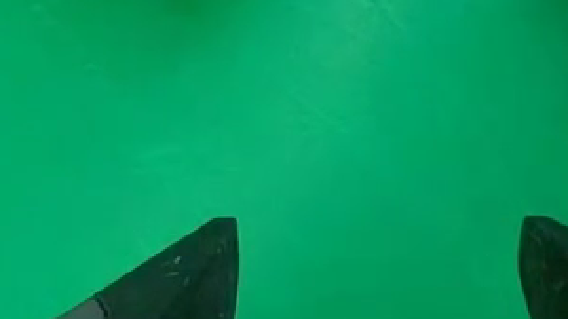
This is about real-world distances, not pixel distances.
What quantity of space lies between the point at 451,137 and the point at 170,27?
0.122 meters

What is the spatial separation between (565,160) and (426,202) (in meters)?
0.061

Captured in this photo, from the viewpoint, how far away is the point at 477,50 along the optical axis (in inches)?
9.94

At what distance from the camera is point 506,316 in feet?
0.744

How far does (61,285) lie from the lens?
225mm

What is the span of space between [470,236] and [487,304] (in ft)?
0.086

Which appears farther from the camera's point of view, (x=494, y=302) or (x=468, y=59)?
(x=468, y=59)

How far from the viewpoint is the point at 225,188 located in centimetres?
23.5

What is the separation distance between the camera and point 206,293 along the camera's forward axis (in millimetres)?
87

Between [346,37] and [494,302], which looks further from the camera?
[346,37]

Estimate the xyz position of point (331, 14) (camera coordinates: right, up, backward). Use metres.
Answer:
(0.020, 0.061, -0.254)

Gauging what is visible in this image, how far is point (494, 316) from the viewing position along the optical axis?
227 millimetres

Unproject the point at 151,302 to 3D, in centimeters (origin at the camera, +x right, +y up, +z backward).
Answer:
(-1.6, -1.7, -7.5)

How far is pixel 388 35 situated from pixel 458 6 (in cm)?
3.4

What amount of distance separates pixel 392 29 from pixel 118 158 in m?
0.121

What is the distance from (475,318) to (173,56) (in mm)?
154

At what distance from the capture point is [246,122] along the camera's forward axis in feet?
0.794

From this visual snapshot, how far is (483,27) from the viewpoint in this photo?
0.255 meters

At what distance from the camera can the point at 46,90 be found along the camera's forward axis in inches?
9.55

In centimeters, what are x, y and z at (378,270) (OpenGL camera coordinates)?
(3.6, -4.1, -23.0)
